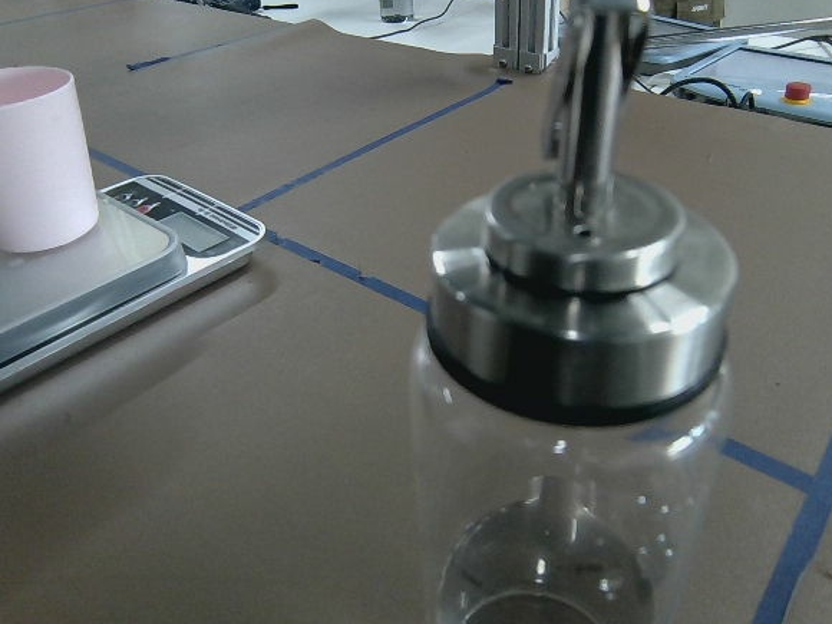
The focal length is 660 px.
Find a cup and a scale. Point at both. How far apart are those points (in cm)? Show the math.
Cup: at (49, 207), depth ≈ 35.0 cm
Scale: at (164, 240), depth ≈ 37.5 cm
Difference in the image plane ≈ 5.3 cm
Depth difference = 37.5 − 35.0 = 2.5 cm
Total distance = √(difference in the image plane² + depth difference²) = √(5.3² + 2.5²) = 5.9 cm
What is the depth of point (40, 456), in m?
0.293
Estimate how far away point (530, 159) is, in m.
0.541
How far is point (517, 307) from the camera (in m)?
0.098
